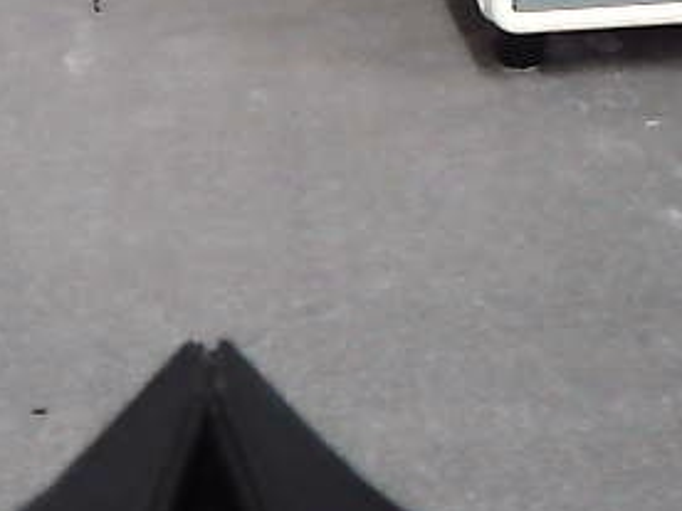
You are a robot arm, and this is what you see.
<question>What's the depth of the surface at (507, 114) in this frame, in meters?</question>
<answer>Approximately 0.400 meters.</answer>
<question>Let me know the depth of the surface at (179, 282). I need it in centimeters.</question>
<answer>Approximately 32.5 centimeters.</answer>
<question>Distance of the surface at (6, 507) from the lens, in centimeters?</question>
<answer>Approximately 26.0 centimeters.</answer>
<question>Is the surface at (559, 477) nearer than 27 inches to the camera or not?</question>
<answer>Yep.</answer>
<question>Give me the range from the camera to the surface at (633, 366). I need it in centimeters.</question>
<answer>Approximately 30.1 centimeters.</answer>
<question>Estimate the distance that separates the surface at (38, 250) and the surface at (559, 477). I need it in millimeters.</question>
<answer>Approximately 163 millimeters.</answer>
